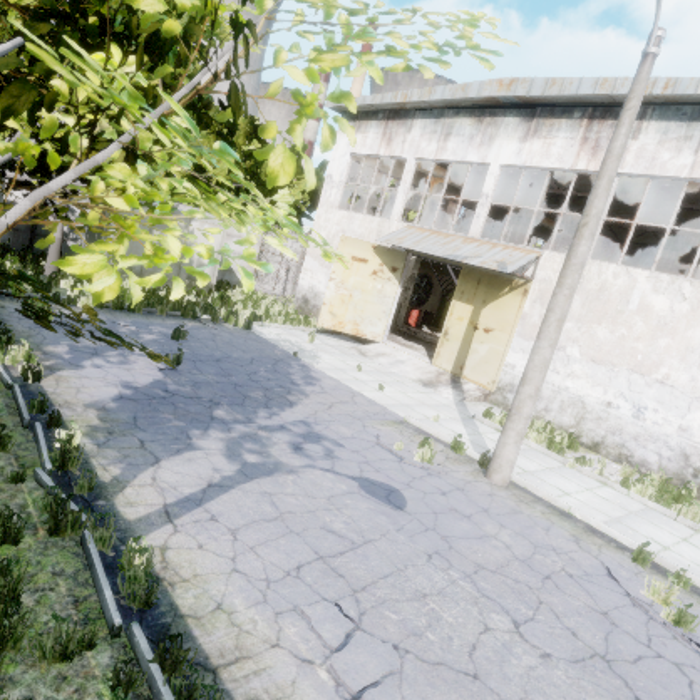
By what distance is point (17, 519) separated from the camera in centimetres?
543

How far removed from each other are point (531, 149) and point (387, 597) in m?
16.4

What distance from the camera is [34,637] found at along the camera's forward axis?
4.20 metres

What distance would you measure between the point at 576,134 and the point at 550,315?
954cm

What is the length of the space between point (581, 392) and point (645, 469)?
2684mm

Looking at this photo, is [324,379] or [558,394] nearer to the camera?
[324,379]

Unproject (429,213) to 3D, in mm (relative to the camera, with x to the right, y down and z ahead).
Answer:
(3860, -6778, 26937)

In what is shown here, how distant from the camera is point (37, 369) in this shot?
9.66 m

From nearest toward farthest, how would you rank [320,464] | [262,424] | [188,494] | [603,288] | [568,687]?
[568,687], [188,494], [320,464], [262,424], [603,288]

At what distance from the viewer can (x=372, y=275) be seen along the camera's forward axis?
22.1 metres

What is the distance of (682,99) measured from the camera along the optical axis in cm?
1525

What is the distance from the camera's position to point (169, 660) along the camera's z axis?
450 centimetres

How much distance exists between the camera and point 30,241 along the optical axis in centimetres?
2240

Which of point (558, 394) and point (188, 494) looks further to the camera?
point (558, 394)

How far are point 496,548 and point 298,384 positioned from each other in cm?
732

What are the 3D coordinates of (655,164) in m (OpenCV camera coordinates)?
(8.57, -5.23, 15.79)

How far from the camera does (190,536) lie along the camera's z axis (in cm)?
653

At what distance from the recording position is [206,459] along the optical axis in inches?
341

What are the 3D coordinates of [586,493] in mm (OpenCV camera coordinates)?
(5323, 3244, 12562)

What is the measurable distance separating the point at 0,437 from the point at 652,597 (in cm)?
976

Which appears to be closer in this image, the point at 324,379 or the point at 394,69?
the point at 394,69

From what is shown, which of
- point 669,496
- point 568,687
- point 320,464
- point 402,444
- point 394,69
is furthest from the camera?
point 669,496

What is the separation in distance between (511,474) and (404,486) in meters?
3.20
